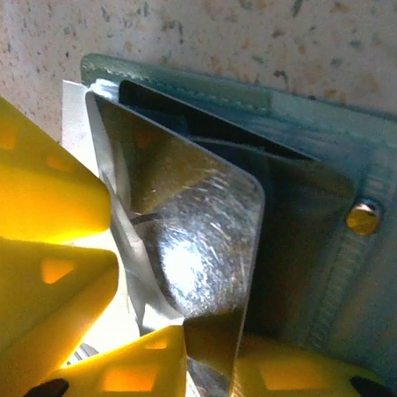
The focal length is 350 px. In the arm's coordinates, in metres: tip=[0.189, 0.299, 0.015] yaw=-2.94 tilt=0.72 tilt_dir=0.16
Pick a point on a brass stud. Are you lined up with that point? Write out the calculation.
Brass stud: at (364, 216)
Going straight down, the gripper lands at: (207, 342)
Error right in the picture ≈ 0.032 m
Error up in the picture ≈ 0.045 m
Picture right, in the arm's axes = (cos(yaw), sin(yaw)) = (cos(-2.94), sin(-2.94)) = (-0.980, -0.200)
Picture up, in the arm's axes = (-sin(yaw), cos(yaw)) = (0.200, -0.980)
Move = error right × picture right + error up × picture up = 0.032 × (-0.980, -0.200) + 0.045 × (0.200, -0.980) = (-0.022, -0.051) m
Target = tip + move = (0.189, 0.299) + (-0.022, -0.051) = (0.167, 0.248) m
Length of the move = √((-0.022)² + (-0.051)²) = 0.056 m
Lined up (within 0.02 m)? 0.056 ≥ 0.02, so no
